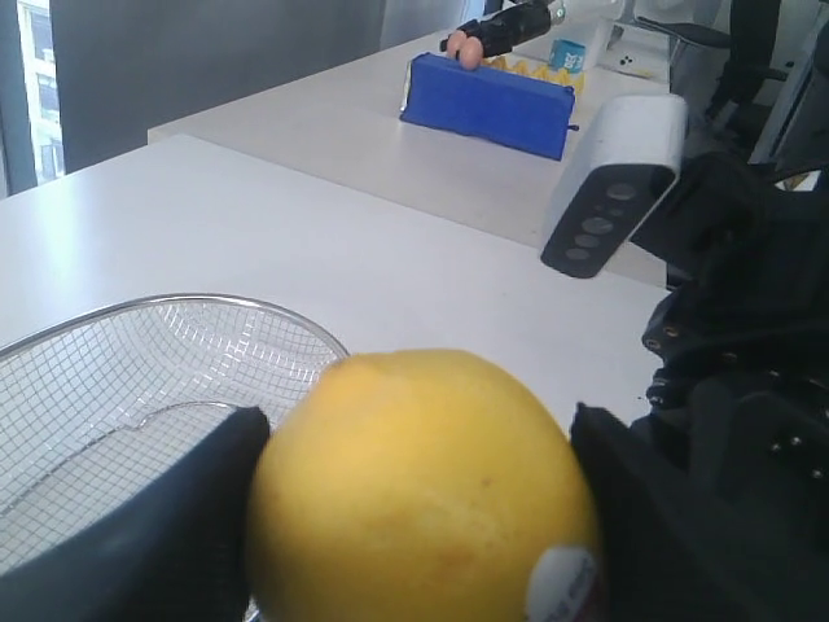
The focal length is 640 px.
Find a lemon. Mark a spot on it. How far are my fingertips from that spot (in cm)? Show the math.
Where the fingertips would meet: at (421, 452), depth: about 12.0 cm
Lemon: at (421, 487), depth: about 8.8 cm
Forward = object depth - fingertip depth = 8.8 - 12.0 = -3.2 cm
Right of the fingertips: about 0.0 cm
Down from the fingertips: about -0.4 cm
Straight-line distance = sqrt(forward^2 + right^2 + down^2) = sqrt((-3.2)^2 + 0.0^2 + (-0.4)^2) = 3.2 cm
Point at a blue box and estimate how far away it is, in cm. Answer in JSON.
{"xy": [490, 108], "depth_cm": 103.3}
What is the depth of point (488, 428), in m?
0.096
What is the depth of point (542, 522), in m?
0.090
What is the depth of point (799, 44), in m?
2.490
